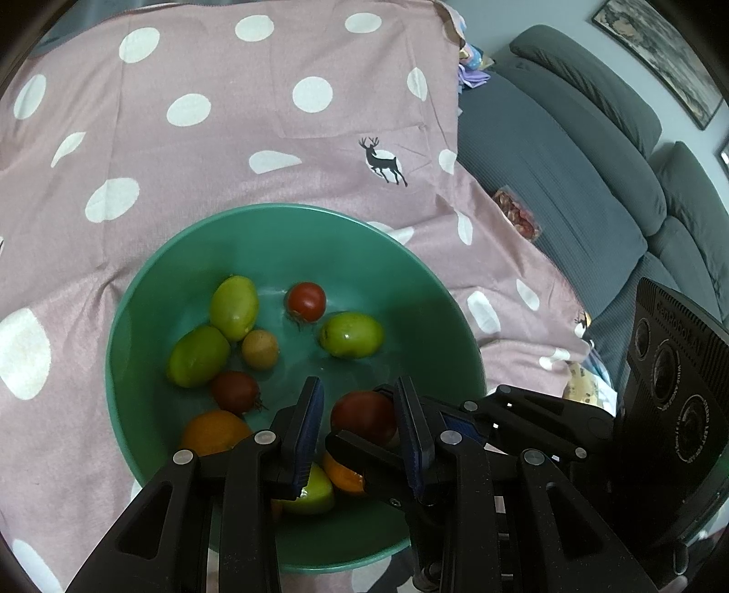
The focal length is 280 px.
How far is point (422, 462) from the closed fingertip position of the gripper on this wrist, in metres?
0.063

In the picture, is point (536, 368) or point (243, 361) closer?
point (243, 361)

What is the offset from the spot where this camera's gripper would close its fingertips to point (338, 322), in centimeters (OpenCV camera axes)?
(-1.7, -2.7, 6.6)

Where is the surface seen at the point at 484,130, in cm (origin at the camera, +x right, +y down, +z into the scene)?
(27.7, -41.3, 49.8)

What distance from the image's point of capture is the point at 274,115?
345mm

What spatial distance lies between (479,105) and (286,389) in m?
0.722

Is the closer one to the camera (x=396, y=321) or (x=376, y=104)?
(x=396, y=321)

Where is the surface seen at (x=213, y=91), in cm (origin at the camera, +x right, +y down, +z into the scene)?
(-22.8, -33.7, 28.3)

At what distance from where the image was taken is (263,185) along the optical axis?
26.4 cm

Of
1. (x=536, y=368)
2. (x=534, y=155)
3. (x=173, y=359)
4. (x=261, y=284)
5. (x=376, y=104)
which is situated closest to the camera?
(x=173, y=359)

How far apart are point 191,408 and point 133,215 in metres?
0.196

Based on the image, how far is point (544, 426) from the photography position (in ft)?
0.352

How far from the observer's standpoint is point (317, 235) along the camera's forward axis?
0.192 m

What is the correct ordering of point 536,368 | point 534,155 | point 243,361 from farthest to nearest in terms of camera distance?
point 534,155 → point 536,368 → point 243,361

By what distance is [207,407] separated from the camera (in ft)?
0.500

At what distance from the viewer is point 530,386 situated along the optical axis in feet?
1.069

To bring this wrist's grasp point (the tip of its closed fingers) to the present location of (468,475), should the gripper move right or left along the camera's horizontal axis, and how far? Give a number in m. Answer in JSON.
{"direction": "right", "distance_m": 0.028}

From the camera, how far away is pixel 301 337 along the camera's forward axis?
0.690 ft

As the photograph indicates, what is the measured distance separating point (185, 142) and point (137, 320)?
0.959ft

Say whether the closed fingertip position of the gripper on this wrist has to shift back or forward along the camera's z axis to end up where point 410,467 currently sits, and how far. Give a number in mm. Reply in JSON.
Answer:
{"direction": "back", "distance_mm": 56}

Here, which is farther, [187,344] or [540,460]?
[187,344]

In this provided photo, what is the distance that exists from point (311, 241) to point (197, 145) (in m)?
0.246

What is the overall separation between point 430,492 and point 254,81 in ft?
1.700

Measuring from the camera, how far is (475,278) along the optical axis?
391 mm

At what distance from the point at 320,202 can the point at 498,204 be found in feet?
1.261

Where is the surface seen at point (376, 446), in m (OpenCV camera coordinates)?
(0.005, 0.050, 0.096)

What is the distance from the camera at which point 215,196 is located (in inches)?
9.56
